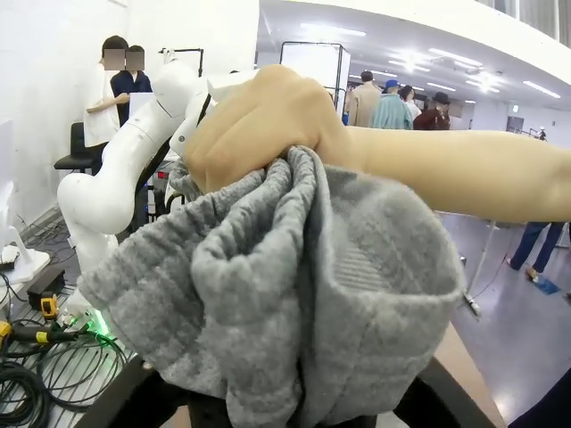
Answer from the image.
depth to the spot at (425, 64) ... 496.9 centimeters.
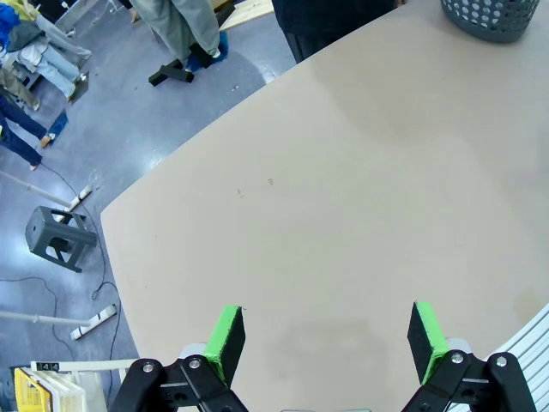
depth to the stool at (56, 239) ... 165.9 centimeters.
